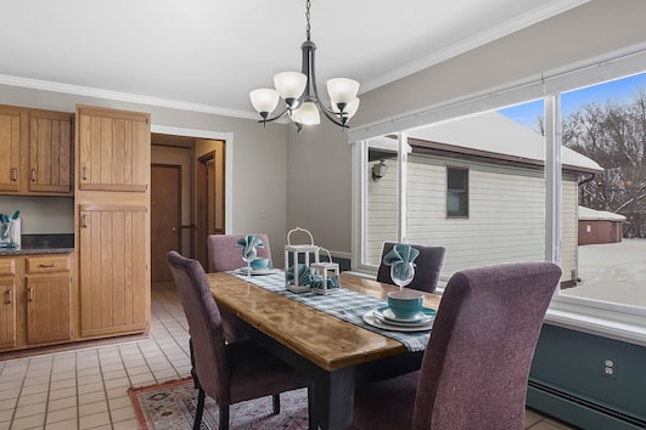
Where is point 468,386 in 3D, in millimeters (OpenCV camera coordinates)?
(454, 536, 1239)

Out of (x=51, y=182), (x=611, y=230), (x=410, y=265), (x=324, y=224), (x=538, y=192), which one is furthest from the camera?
(x=324, y=224)

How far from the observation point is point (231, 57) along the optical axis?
3.27 m

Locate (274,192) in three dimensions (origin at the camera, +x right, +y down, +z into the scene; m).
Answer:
(-0.64, -0.29, 5.17)

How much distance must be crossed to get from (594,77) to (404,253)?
1.54m

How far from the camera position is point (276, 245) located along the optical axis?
5158 millimetres

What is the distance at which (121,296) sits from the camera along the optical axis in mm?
3738

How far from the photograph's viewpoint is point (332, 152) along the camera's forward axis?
4379 millimetres

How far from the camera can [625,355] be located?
2122 millimetres

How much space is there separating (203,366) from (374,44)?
2.51 metres

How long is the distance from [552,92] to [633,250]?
1016 millimetres

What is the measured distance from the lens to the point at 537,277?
4.05ft

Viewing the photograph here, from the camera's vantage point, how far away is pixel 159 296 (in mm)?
5730

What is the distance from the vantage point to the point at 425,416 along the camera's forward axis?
1.20m

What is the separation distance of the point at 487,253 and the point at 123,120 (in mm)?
3644

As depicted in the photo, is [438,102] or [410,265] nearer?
[410,265]

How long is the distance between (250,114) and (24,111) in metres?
2.29

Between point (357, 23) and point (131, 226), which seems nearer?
point (357, 23)

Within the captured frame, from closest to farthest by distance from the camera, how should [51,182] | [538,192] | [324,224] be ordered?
[538,192]
[51,182]
[324,224]

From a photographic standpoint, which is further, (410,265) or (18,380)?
(18,380)

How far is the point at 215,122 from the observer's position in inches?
188

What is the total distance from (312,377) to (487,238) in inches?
109

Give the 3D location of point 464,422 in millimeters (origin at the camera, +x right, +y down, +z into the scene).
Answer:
(447, 658, 1262)
